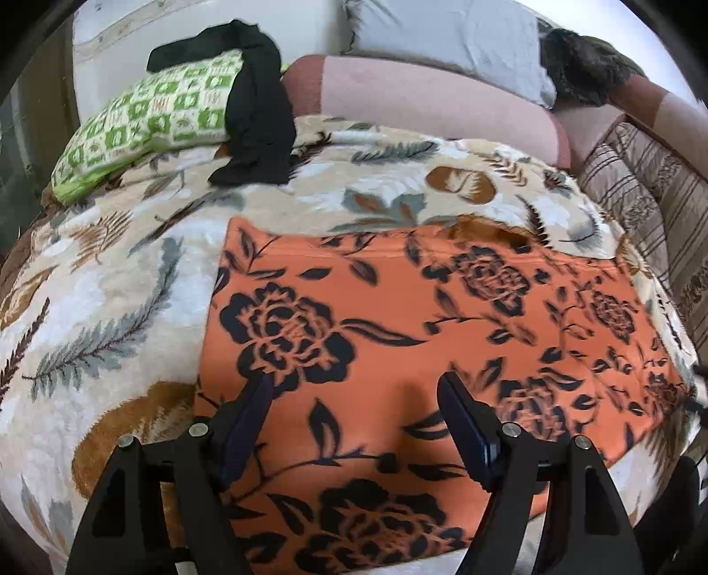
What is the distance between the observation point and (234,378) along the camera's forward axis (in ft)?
0.440

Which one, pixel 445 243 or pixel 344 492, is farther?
pixel 445 243

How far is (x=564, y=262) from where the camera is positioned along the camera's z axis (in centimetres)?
23.9

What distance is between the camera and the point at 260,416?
3.71 inches

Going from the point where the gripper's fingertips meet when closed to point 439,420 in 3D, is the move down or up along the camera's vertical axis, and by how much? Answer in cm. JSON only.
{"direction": "down", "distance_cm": 2.6}

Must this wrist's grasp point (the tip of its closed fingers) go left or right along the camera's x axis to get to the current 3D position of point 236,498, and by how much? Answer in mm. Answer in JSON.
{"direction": "left", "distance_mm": 54}

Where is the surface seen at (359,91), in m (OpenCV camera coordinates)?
(0.014, -0.447, 0.444)

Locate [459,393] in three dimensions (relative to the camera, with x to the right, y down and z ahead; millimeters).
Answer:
(41, 34, 94)

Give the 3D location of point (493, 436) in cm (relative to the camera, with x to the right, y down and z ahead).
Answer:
(4.4, 4.2, 6.9)

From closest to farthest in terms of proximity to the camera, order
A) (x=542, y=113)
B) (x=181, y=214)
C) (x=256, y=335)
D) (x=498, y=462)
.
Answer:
(x=498, y=462)
(x=256, y=335)
(x=181, y=214)
(x=542, y=113)

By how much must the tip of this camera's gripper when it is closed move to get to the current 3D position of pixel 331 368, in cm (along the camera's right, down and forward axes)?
(-1.1, 0.1, 1.4)

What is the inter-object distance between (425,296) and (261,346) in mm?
115

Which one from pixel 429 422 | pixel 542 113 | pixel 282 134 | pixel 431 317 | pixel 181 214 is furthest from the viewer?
pixel 542 113

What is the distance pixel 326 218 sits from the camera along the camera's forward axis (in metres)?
0.292

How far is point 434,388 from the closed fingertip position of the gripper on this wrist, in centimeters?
4.8

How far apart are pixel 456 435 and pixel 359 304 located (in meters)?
0.107

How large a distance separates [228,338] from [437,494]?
0.143 m

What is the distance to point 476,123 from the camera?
47.9 centimetres

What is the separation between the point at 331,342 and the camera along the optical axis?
15.6cm

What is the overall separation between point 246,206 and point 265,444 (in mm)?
252

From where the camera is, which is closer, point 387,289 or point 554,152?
point 387,289

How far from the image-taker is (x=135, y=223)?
0.272 m

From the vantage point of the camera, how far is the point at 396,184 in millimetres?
361

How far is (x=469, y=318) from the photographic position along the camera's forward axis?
18.0 centimetres

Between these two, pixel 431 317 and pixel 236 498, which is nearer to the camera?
pixel 236 498

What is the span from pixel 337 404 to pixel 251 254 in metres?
0.128

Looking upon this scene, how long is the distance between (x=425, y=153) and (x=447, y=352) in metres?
0.429
